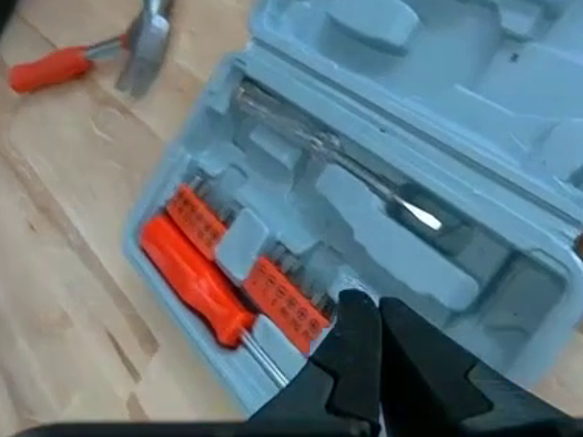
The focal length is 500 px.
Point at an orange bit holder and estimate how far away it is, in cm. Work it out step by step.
Position in the image: (278, 298)
Opposite edges: (271, 317), (298, 290)
Apparent span = √((298 − 271)² + (317 − 290)²) = 38 px
Real span ≈ 1.7 cm
Depth = focal length × real span ÷ apparent span = 500 × 1.7 ÷ 38 = 22.4 cm
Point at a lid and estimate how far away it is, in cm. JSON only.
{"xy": [577, 69], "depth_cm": 17.9}
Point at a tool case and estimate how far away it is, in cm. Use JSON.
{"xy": [537, 88], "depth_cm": 18.3}
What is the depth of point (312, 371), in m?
0.071
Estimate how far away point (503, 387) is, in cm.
6.7
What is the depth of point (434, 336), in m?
0.083
